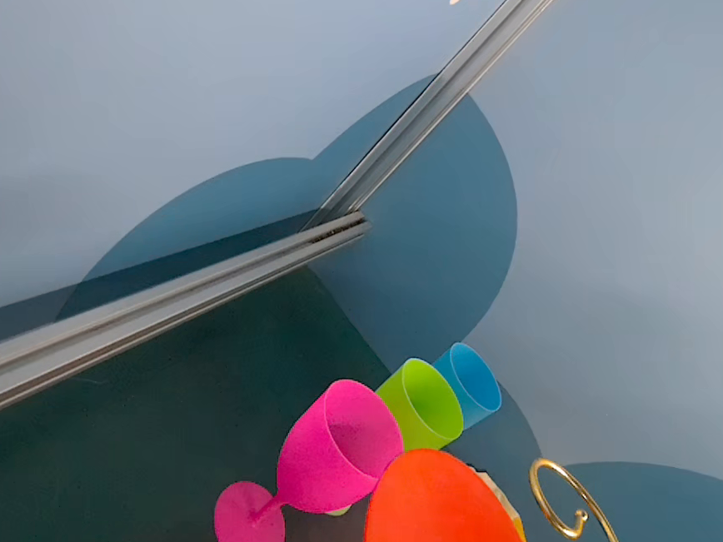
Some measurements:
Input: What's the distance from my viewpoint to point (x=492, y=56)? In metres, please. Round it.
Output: 0.68 metres
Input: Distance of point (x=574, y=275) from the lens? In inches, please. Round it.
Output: 29 inches
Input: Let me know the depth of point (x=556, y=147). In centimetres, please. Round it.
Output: 69 centimetres
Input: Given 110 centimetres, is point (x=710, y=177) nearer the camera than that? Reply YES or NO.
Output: YES
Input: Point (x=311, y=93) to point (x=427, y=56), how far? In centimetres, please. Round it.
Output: 19 centimetres
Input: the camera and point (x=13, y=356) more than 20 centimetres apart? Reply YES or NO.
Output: YES
